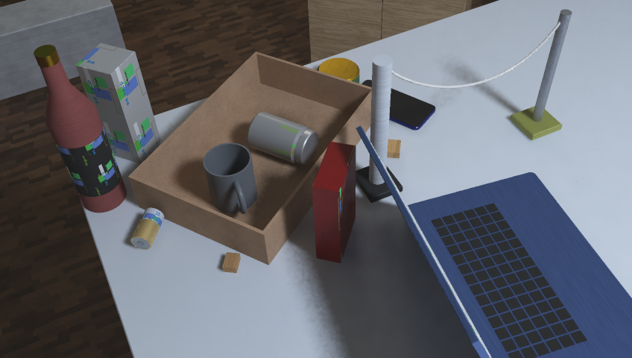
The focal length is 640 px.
Prompt: Depth reading at the block at (393,148)?
Response: 1145 mm

Prompt: Distance of the bottle at (80,137) from the lens?
Response: 968 mm

Prompt: Can you see whether the point at (536,105) or the point at (497,61) is farther from the camera?
Response: the point at (497,61)

Prompt: Compute the depth of the point at (292,151) in camera coordinates.
Response: 1103 mm

